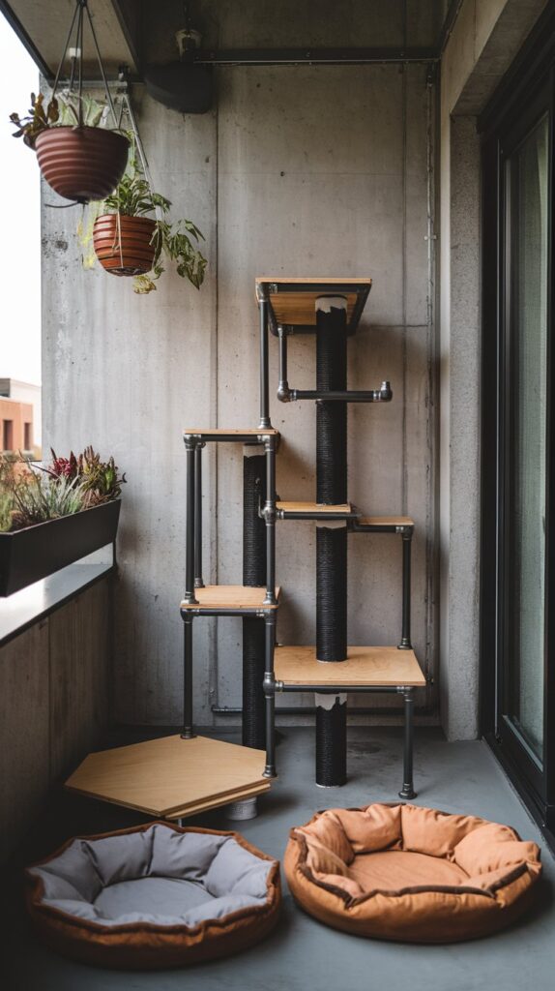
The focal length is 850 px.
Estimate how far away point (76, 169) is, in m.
2.807
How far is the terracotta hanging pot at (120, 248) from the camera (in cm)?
354.5
